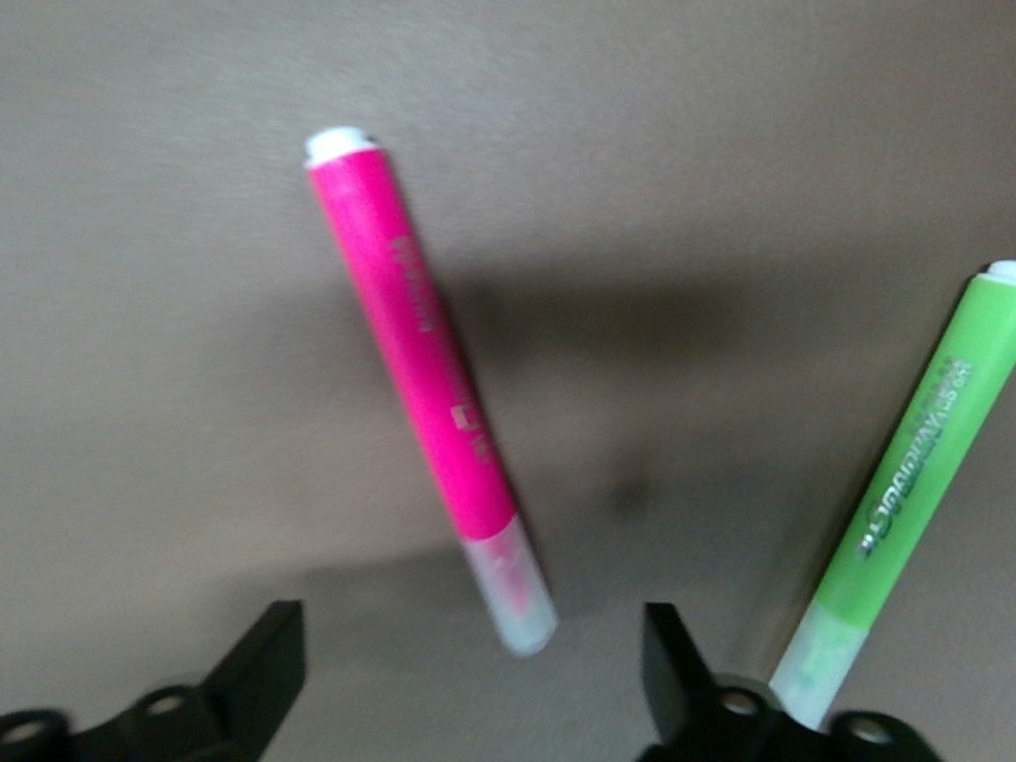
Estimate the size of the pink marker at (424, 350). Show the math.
True size ≈ 13.6 cm
Edge pixels: (333, 129), (544, 643)
Apparent size = √((544 - 333)² + (643 - 129)²) = 556 px
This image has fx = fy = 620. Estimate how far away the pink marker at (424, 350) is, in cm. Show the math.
Distance = focal length · true size / apparent size = 620 · 13.6 / 556 = 15.2 cm
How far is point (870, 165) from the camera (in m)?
0.14
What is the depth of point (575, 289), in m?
0.14
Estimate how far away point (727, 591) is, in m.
0.17
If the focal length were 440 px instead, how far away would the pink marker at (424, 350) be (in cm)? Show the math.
Distance = focal length · true size / apparent size = 440 · 13.6 / 556 = 10.8 cm
